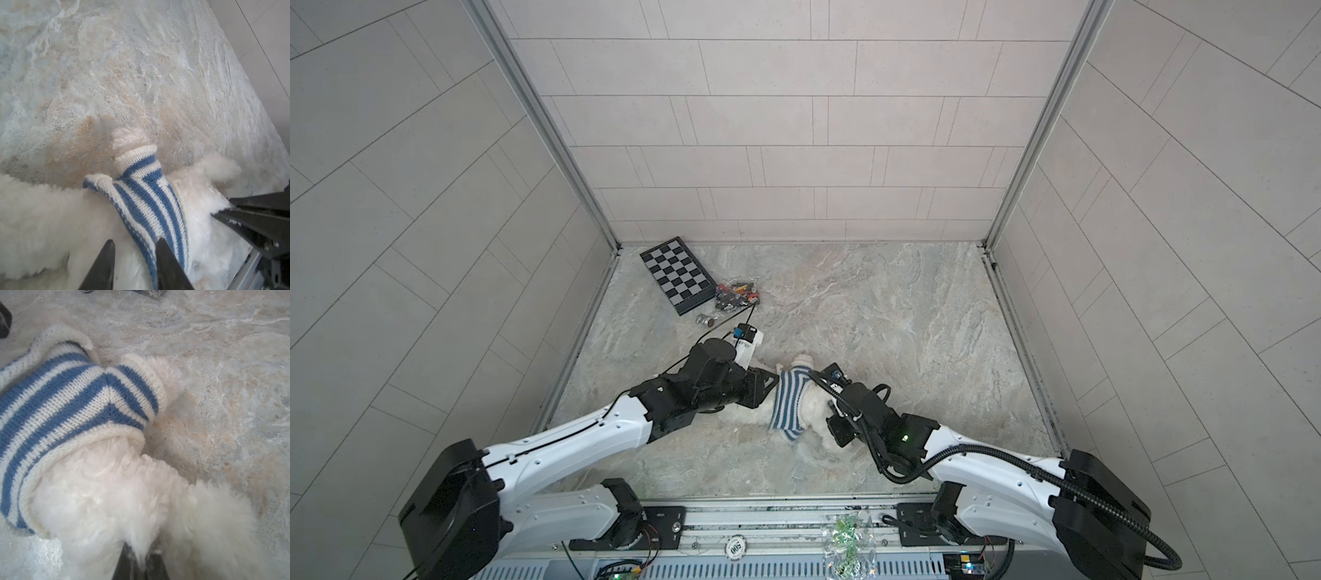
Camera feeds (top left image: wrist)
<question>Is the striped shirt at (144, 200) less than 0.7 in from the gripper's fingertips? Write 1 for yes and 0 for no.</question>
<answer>0</answer>
